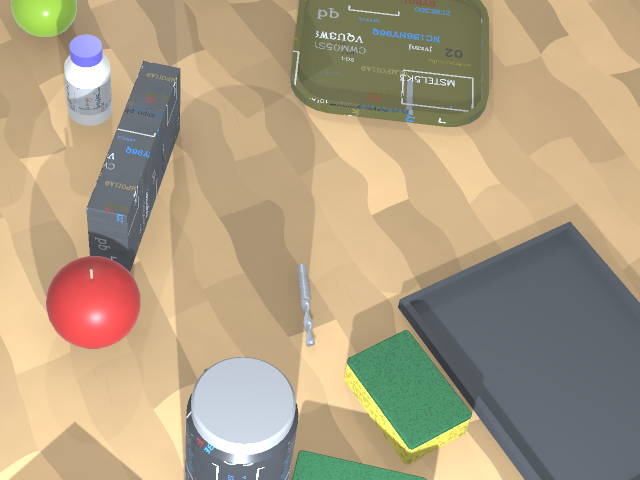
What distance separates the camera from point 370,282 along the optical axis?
1.234 m

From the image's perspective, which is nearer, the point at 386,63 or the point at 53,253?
the point at 53,253

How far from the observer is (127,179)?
46.07 inches

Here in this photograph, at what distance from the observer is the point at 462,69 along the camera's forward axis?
4.607ft

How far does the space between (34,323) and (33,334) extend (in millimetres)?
11

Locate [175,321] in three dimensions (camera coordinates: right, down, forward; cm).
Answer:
(-12.7, 7.1, 118.9)

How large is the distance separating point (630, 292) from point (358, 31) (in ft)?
1.333

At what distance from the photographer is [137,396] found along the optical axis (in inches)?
44.91

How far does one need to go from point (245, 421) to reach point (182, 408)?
0.172 m

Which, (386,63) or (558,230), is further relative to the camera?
(386,63)

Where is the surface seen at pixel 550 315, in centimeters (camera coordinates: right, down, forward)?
(20.8, 6.8, 122.6)

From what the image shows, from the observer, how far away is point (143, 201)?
1.208m

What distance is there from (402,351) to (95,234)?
28.3 centimetres

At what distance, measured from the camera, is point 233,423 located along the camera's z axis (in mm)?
976

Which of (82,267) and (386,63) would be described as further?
(386,63)

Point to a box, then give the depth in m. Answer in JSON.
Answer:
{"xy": [135, 165], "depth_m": 1.180}

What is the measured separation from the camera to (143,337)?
3.860 feet

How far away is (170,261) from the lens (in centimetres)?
122.8

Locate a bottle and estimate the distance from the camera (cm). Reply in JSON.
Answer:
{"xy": [88, 81], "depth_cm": 126.8}
